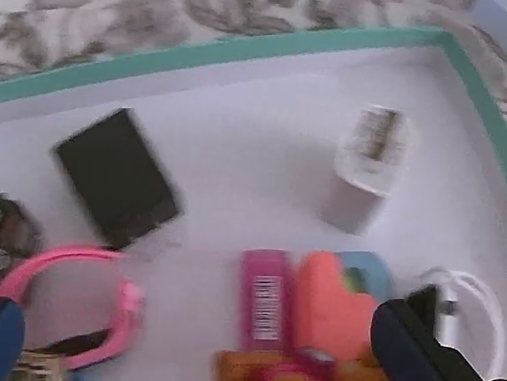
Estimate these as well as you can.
Judging by the image, which way, down or up, should the black box at (115,175) go to reach the white charger block at (503,11)?
Answer: up
Is the black box at (115,175) too wide to go between the gripper's fingers at their full opening of 10 millimeters? Return a boolean.
Answer: True
To get to the black box at (115,175) in this view, which way must the white charger block at (503,11) slide, left or right?
Answer: left
